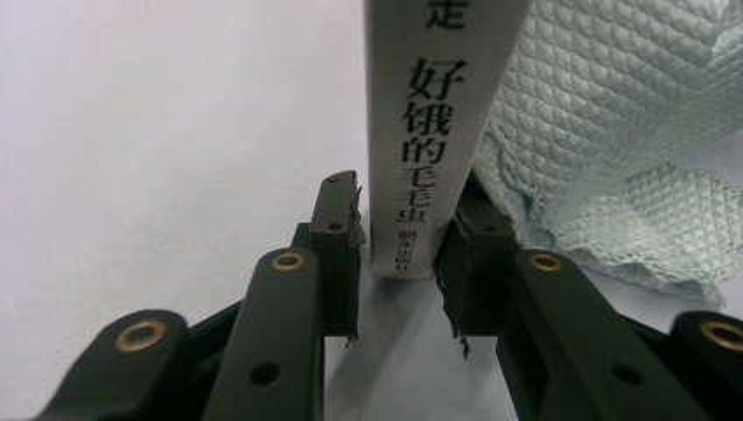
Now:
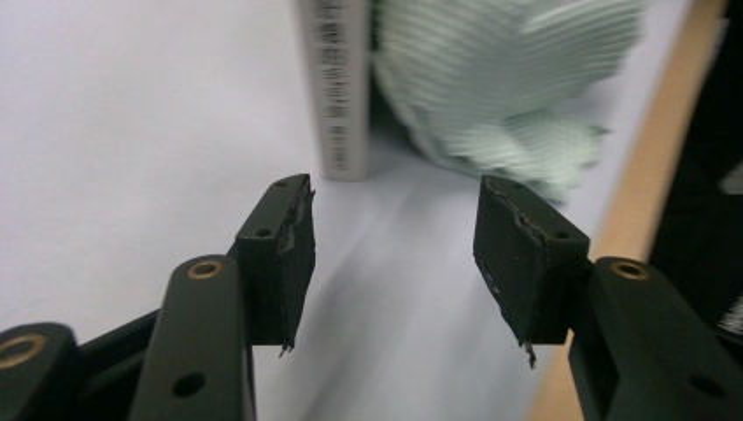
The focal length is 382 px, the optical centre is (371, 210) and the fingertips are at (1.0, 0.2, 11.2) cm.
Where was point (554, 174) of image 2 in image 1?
[707, 269]
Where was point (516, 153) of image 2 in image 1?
[652, 240]
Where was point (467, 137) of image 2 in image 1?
[584, 221]
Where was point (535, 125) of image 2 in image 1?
[666, 189]
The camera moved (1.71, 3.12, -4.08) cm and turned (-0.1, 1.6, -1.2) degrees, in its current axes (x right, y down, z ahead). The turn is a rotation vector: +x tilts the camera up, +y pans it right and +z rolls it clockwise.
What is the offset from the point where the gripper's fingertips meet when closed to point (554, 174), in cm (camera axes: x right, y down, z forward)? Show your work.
Same point in image 1: (707, 269)
Lens distortion: small
With the camera's turn undone = (707, 269) rotated by (0.1, -1.6, 1.2) degrees = (687, 274)
Disparity in x = 687 - 554 = 133 px
Pixels from centre = 687 - 371 = 316 px
Depth = (focal length * move right - pixels from centre * move ahead) / disparity = (382 * 1.71 - 316 * (-4.08)) / 133 = (653.22 - (-1289.28)) / 133 = 1942.5 / 133 = 14.6 cm
Right of the camera = (x - centre x) * depth / focal length = (554 - 371) * 14.6 / 382 = 7.0 cm
Down from the camera = (y - centre y) * depth / focal length = (174 - 210) * 14.6 / 382 = -1.4 cm
Offset = (right, down, depth) - fingertips = (7.0, -1.4, 14.6) - (1.0, 0.2, 11.2) = (6.0, -1.6, 3.4) cm
If I closed now, would that point be between the fingertips? no
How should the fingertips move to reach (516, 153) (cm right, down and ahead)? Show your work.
Same point in image 1: (652, 240)
Lens distortion: small
With the camera's turn undone = (652, 240) rotated by (0.1, -1.6, 1.2) degrees = (635, 244)
Disparity in x = 635 - 516 = 119 px
Pixels from centre = 635 - 371 = 264 px
Depth = (focal length * move right - pixels from centre * move ahead) / disparity = (382 * 1.71 - 264 * (-4.08)) / 119 = (653.22 - (-1077.12)) / 119 = 1730.34 / 119 = 14.5 cm
Right of the camera = (x - centre x) * depth / focal length = (516 - 371) * 14.5 / 382 = 5.5 cm
Down from the camera = (y - centre y) * depth / focal length = (153 - 210) * 14.5 / 382 = -2.2 cm
Offset = (right, down, depth) - fingertips = (5.5, -2.2, 14.5) - (1.0, 0.2, 11.2) = (4.5, -2.4, 3.3) cm
If I closed now, would that point be between the fingertips? no
